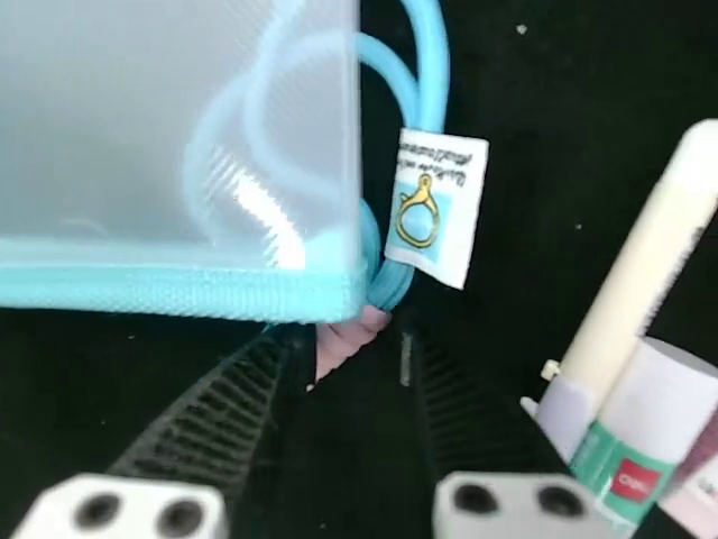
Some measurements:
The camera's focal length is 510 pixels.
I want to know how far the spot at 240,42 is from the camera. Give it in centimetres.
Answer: 12.9cm.
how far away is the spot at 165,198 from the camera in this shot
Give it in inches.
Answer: 5.4in.
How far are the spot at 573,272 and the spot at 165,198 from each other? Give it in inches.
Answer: 4.2in.
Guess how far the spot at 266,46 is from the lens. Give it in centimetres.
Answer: 12.8cm.
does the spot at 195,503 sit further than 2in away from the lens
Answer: Yes.
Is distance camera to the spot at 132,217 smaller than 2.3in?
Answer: No.
